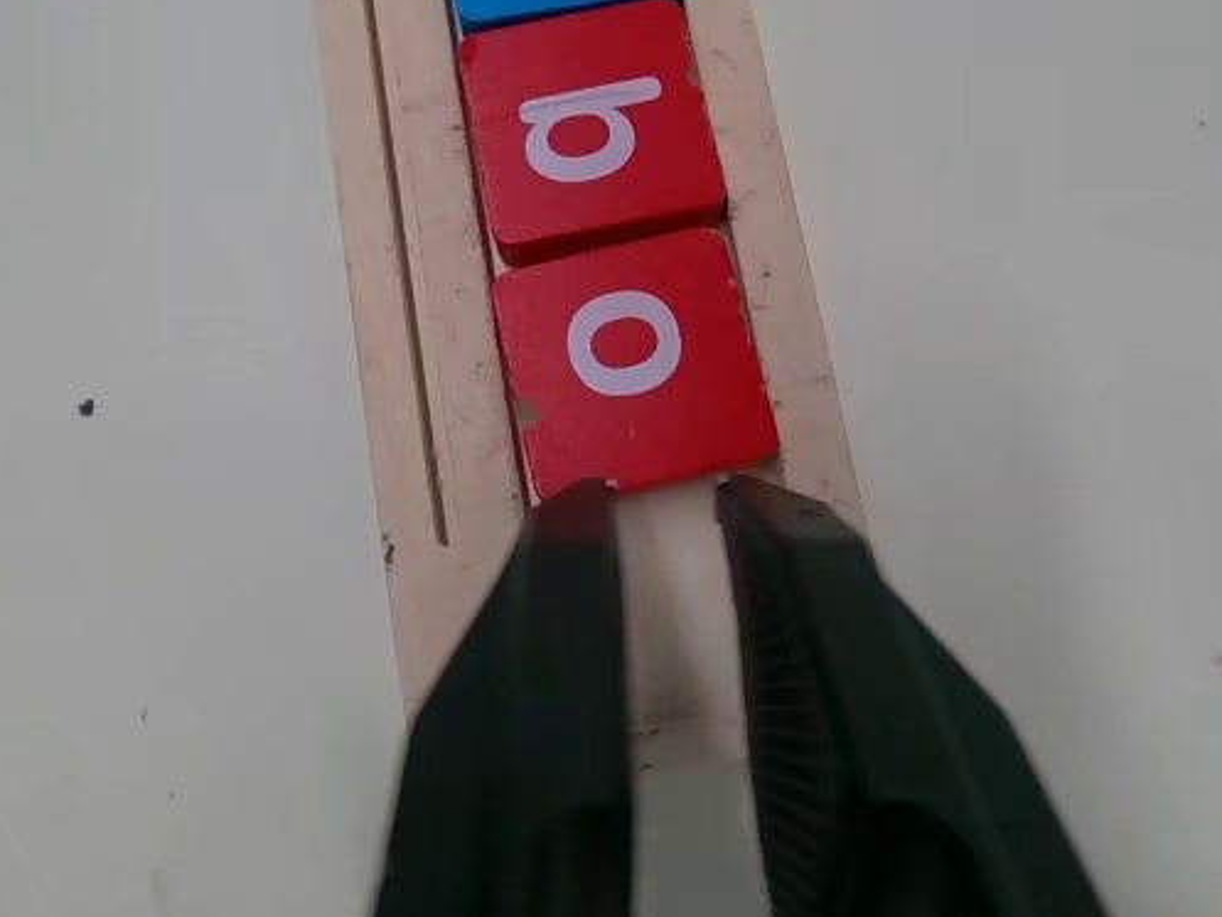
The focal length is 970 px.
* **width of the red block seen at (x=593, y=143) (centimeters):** 3.2
